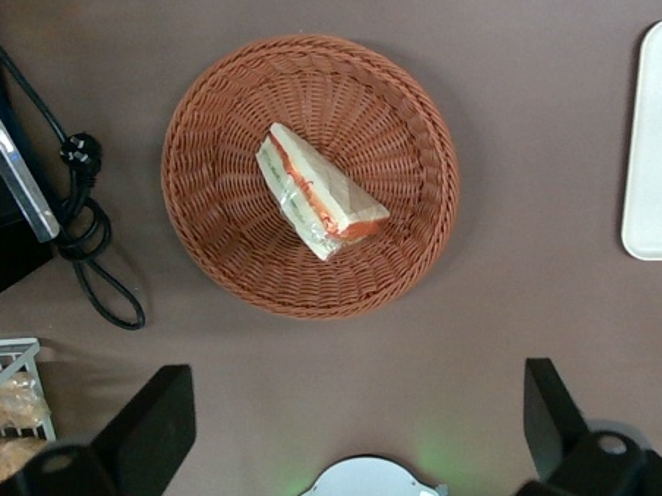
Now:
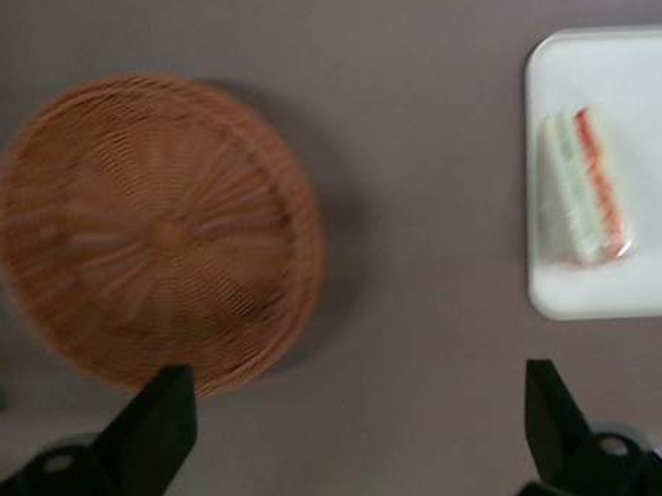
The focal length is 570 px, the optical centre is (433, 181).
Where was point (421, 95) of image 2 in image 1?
[545, 63]
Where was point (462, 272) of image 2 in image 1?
[563, 218]
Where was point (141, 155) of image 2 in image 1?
[294, 105]
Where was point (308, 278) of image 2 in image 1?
[446, 219]
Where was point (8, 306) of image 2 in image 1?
[156, 234]
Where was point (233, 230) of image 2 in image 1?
[372, 174]
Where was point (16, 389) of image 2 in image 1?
[160, 307]
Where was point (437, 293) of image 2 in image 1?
[540, 235]
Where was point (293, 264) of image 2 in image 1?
[424, 206]
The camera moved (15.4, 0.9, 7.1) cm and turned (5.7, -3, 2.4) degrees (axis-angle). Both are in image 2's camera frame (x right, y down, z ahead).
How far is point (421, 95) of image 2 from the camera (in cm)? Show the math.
Same point in image 1: (545, 63)
Lens distortion: small
Without the rotation = (545, 63) rotated by (-5.7, 3, -2.4) degrees = (570, 115)
Shift in x = 570 - 421 = 149 px
Pixels from centre = 570 - 433 = 137 px
Depth = (focal length · move right - pixels from centre · move ahead) / shift = (570 · 15.4 - 137 · 7.1) / 149 = (8778 - 972.7) / 149 = 7805.3 / 149 = 52.4 cm
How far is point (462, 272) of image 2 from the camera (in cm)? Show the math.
Same point in image 1: (563, 218)
Lens distortion: small
Without the rotation = (563, 218) rotated by (-5.7, 3, -2.4) degrees = (599, 270)
Shift in x = 599 - 462 = 137 px
Pixels from centre = 599 - 433 = 166 px
Depth = (focal length · move right - pixels from centre · move ahead) / shift = (570 · 15.4 - 166 · 7.1) / 137 = (8778 - 1178.6) / 137 = 7599.4 / 137 = 55.5 cm
